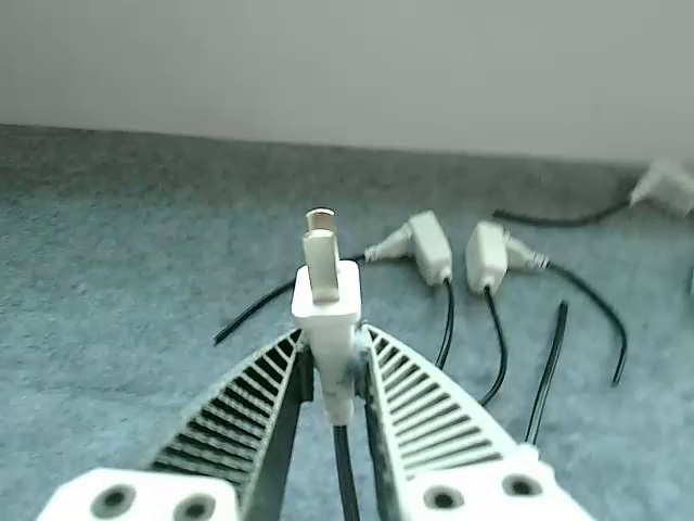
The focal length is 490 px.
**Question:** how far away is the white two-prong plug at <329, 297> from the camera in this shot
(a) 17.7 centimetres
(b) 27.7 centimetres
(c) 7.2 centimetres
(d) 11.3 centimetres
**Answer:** d

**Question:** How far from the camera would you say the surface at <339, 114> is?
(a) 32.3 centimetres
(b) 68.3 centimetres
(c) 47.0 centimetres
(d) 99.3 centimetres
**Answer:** c

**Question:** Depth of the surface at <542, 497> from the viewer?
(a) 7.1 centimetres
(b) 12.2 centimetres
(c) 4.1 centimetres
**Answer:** a

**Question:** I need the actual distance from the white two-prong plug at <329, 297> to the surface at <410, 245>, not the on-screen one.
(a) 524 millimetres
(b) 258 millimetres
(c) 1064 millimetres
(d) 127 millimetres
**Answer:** b

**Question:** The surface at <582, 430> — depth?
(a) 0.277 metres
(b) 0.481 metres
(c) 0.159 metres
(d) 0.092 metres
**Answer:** a

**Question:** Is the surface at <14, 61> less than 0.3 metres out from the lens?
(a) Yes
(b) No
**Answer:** b

